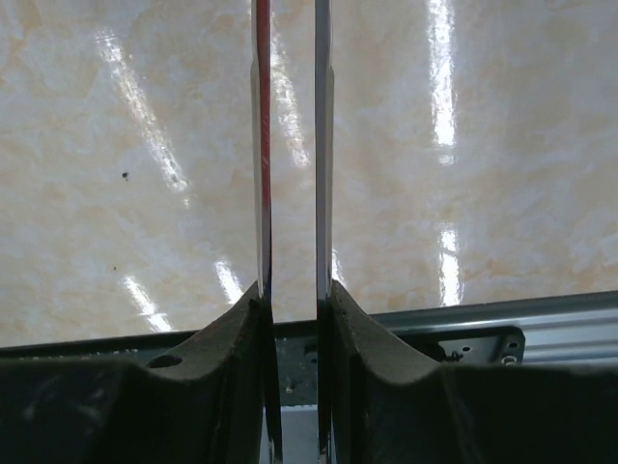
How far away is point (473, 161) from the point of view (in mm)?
245

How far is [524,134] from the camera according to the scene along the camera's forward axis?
23.1 centimetres

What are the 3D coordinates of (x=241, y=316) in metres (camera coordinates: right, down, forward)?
(-0.018, 0.022, 0.102)

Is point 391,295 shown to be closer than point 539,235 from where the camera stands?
No

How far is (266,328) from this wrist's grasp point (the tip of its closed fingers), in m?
0.035

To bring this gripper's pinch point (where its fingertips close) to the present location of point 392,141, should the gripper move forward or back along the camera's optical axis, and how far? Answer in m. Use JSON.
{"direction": "forward", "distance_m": 0.092}

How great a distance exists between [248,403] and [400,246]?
0.225m

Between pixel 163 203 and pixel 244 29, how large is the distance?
0.455ft

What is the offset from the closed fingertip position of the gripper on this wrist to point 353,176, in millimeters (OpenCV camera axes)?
(34, -60, 109)

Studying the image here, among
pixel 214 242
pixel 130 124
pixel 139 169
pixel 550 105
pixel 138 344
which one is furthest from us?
pixel 138 344

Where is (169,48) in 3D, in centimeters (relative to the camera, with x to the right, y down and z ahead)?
(-8.1, -10.8, 21.7)

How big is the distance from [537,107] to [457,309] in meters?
0.175

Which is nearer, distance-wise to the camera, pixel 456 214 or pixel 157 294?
pixel 456 214

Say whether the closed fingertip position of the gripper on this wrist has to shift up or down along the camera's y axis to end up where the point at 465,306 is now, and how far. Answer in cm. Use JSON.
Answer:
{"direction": "down", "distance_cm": 4.1}

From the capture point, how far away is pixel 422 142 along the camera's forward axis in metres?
0.239

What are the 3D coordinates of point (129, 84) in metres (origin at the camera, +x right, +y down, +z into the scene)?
(-0.111, -0.093, 0.232)

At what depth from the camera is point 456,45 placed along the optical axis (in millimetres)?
205

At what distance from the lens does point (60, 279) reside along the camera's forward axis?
13.56 inches

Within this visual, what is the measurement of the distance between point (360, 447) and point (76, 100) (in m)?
0.265

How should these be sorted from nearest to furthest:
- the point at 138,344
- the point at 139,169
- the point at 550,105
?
the point at 550,105, the point at 139,169, the point at 138,344

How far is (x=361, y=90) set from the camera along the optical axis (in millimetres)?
223

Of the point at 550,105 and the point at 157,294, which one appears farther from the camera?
the point at 157,294

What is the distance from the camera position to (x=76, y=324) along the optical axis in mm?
383

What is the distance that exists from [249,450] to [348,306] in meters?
0.045

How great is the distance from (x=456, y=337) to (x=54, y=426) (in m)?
0.355

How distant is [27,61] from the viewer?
0.746ft

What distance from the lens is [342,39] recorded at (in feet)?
0.680
